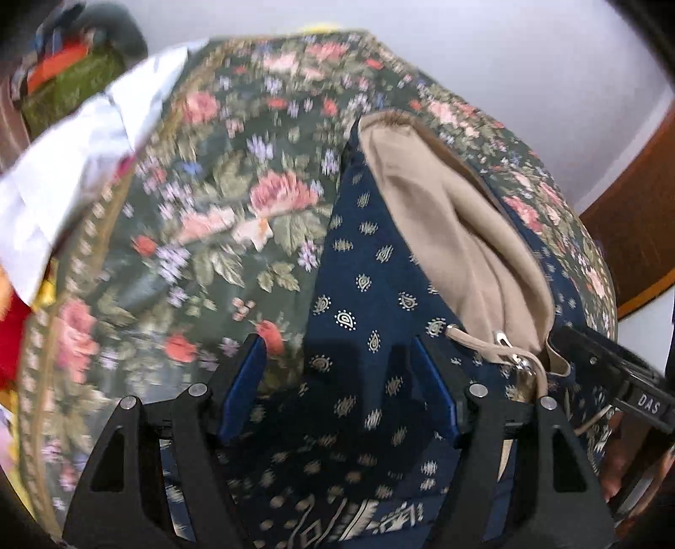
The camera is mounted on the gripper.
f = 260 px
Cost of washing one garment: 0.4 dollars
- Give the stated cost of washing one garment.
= 0.4 dollars
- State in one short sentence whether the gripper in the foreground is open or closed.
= The gripper is open.
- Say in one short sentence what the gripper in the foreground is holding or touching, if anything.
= The gripper does not appear to be holding anything.
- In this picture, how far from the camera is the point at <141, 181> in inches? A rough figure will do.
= 7
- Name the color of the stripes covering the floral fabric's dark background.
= It has flowers all over it, not stripes.
